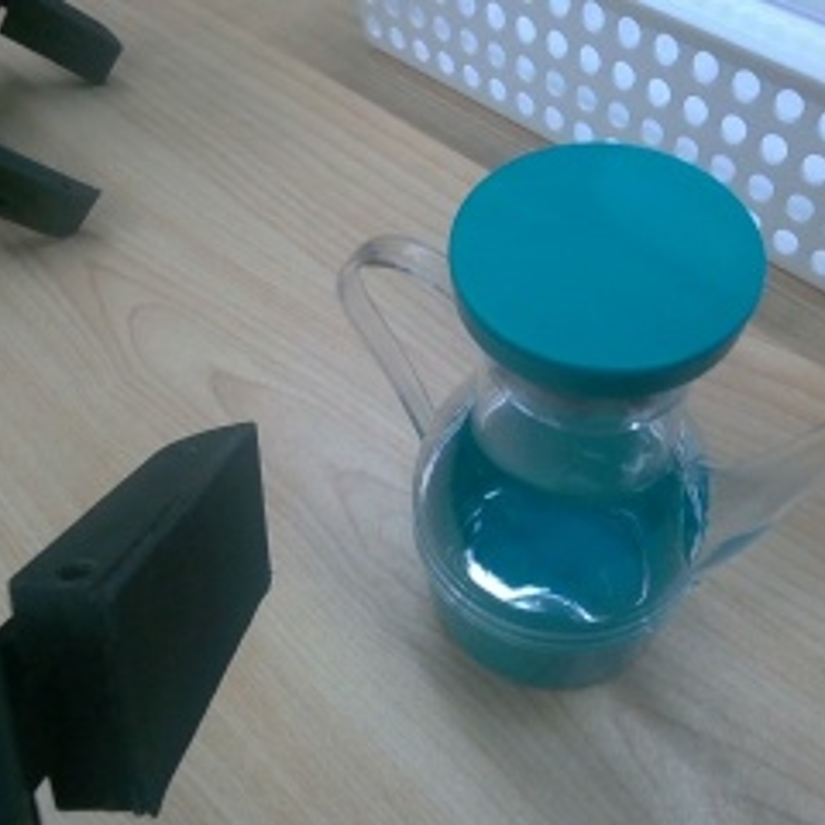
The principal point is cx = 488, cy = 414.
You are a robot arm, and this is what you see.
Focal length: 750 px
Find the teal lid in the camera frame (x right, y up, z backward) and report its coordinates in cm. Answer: (1.6, 2.4, -10.2)
